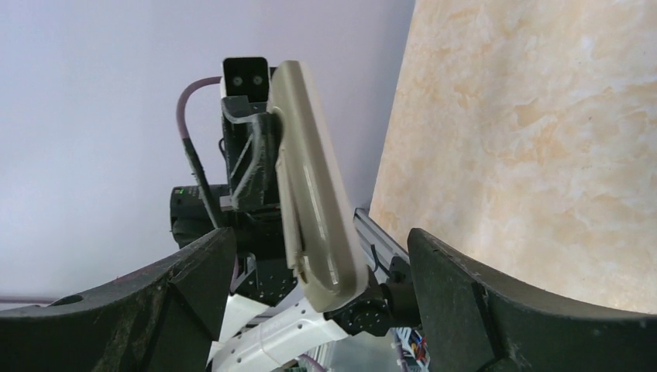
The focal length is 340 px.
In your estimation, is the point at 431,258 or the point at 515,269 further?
the point at 515,269

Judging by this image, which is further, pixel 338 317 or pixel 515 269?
pixel 338 317

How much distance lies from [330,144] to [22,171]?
68.9cm

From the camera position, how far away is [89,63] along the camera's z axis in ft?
1.855

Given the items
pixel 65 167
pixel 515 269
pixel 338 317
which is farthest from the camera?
pixel 65 167

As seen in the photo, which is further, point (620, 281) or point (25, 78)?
point (25, 78)

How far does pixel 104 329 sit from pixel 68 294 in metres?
0.798

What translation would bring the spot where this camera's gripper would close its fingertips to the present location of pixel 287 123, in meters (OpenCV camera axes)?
(-0.017, -0.053, 0.022)

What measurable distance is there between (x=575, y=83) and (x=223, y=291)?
1.187ft

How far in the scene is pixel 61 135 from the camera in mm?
585

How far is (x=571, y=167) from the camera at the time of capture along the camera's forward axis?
1.024ft

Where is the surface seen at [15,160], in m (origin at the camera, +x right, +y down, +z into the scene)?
(-0.546, -0.049, 0.578)

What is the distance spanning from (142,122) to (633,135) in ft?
2.251

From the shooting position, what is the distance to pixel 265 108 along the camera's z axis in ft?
0.937

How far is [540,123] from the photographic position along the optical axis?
34.7cm

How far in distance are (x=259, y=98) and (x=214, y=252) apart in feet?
0.734

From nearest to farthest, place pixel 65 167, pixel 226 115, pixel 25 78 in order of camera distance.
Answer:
1. pixel 226 115
2. pixel 25 78
3. pixel 65 167

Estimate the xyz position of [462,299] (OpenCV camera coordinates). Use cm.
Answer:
(3.6, 3.0, 8.9)

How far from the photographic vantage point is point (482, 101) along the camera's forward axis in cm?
43.1

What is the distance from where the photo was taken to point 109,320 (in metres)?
0.062

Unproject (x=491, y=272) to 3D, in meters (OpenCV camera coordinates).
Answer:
(0.046, 0.024, 0.094)

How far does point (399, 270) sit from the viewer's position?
1.840ft

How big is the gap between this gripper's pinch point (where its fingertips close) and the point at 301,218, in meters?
0.011

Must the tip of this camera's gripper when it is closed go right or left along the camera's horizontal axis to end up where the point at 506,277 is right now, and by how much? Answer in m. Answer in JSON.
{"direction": "right", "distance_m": 0.053}

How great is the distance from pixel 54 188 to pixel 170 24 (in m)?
0.366

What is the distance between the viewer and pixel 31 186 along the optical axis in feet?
1.954

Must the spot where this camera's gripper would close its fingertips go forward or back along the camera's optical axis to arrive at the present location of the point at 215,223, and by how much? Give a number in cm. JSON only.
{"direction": "forward", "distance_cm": 15.7}
